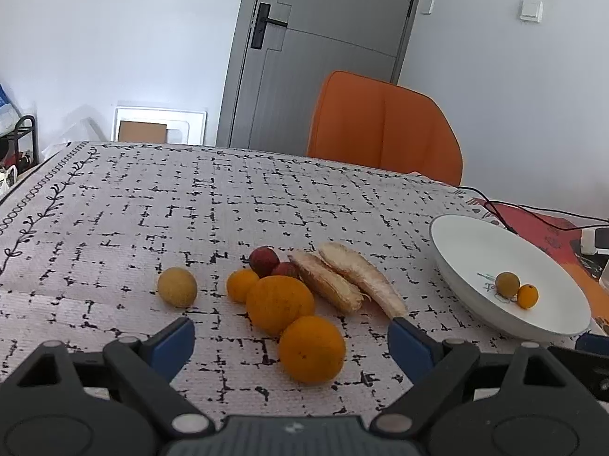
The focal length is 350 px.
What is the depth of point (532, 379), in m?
0.077
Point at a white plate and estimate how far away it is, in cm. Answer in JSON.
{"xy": [460, 245], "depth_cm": 36.2}
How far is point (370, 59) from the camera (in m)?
1.628
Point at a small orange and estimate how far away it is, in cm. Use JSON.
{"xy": [527, 296], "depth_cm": 29.3}
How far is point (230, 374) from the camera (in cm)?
18.8
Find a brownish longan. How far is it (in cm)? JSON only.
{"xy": [176, 286], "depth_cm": 21.7}
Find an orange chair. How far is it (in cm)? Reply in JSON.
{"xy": [383, 125], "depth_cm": 86.5}
